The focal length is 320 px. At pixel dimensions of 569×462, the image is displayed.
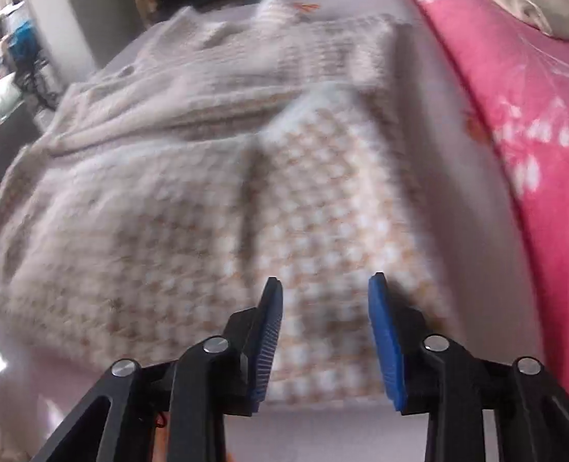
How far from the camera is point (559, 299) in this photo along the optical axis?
10.6 cm

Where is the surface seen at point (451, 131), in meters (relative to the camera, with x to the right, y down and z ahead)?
(0.104, -0.062, 0.172)

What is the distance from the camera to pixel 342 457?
0.103 meters

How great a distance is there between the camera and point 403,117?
18.2 centimetres

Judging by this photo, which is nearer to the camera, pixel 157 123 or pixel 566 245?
pixel 566 245

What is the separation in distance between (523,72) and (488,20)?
11.3 cm

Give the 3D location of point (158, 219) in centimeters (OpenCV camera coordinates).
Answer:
(-7.3, -0.6, 17.3)

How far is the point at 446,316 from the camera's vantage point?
4.09 inches

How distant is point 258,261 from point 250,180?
48 mm

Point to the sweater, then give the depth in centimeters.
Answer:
(203, 198), 17.2 centimeters

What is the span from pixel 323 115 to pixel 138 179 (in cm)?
12.2

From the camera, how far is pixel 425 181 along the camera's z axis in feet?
0.505

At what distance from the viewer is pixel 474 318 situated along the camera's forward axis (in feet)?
0.373

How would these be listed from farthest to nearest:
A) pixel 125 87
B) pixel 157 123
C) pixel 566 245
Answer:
pixel 125 87 → pixel 157 123 → pixel 566 245

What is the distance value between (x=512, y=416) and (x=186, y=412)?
0.242ft

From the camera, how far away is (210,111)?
20.6cm

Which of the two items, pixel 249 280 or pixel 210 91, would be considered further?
pixel 210 91

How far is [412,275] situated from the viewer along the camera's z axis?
0.115 metres
